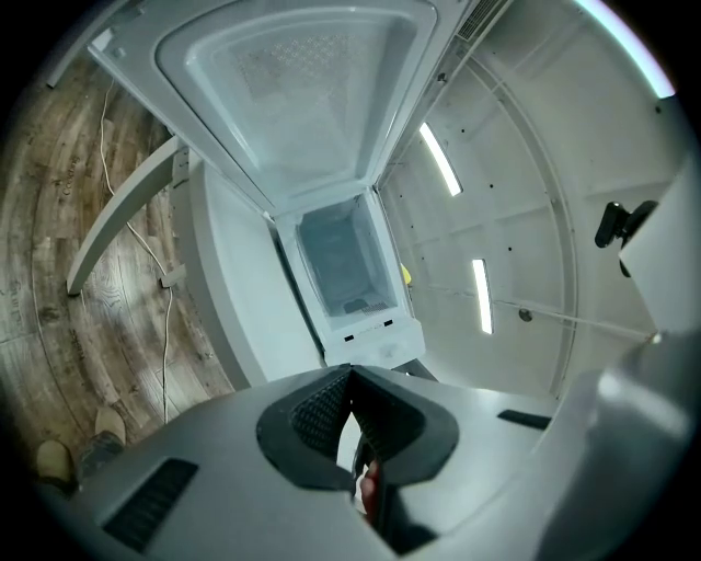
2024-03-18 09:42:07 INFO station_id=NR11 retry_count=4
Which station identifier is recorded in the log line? NR11
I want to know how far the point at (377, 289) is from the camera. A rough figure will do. approx. 23 inches
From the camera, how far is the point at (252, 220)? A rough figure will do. approx. 10 inches
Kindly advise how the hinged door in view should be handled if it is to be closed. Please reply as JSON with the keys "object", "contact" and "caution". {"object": "hinged door", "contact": "push gently near the edge farthest from the hinge", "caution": "withdraw the gripper from the opening first and follow the arc of the door"}
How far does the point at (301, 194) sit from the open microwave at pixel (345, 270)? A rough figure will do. approx. 14 inches
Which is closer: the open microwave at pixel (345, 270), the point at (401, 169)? the open microwave at pixel (345, 270)
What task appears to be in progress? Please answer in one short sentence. The gripper appears to be working at an open, box-shaped appliance.
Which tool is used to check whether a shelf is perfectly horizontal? A spirit level
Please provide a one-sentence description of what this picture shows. A fisheye view from a gripper with dark jaws shows a white, box-shaped appliance with its door open, in a room with a wood-look floor and bright ceiling lights.
